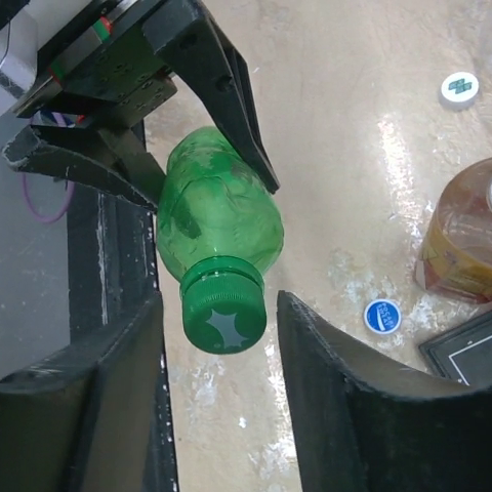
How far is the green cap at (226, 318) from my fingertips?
About 0.5 inches.
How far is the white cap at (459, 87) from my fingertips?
About 12.8 inches.
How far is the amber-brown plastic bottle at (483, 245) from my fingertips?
About 5.4 inches.
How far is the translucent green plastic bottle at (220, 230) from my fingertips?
About 1.2 inches.
